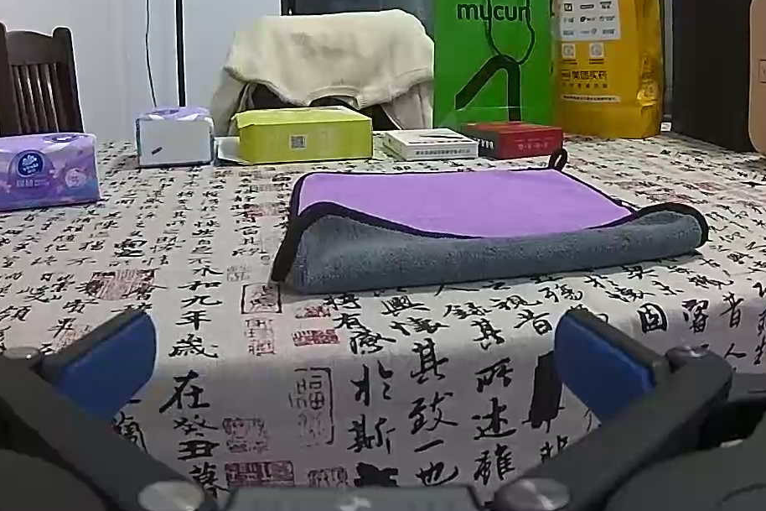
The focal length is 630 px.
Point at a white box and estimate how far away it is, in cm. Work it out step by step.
Location: (172, 137)
Endpoints: (136, 138), (212, 134)
Size in pixels = √((212 − 136)² + (138 − 134)²) = 76 px
Real size ≈ 9.9 cm
Depth = focal length × real size ÷ size in pixels = 630 × 9.9 ÷ 76 = 82.1 cm
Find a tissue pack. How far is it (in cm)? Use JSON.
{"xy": [13, 171], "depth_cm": 54.1}
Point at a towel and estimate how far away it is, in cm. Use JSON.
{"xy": [362, 57], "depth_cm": 177.2}
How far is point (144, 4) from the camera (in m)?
2.032
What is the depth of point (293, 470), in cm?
28.7
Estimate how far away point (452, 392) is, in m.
0.295
